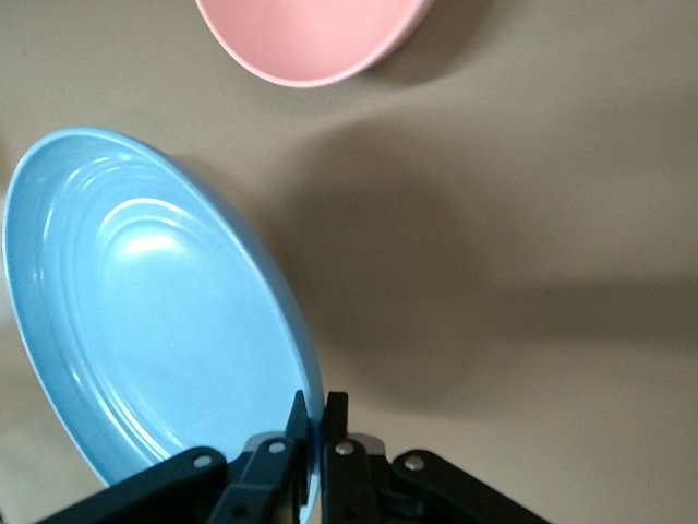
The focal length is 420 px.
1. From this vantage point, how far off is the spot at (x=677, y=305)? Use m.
The depth is 0.209 m.
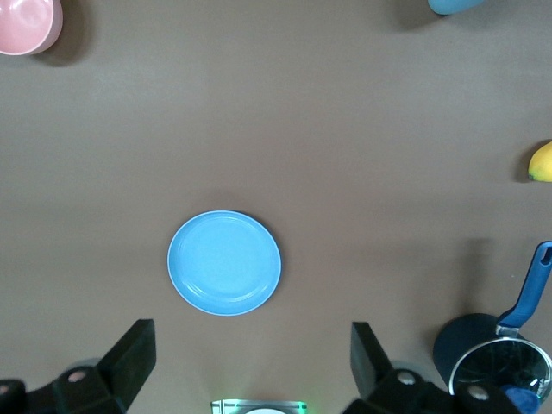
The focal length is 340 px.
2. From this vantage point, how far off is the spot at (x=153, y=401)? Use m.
The depth is 0.689 m.
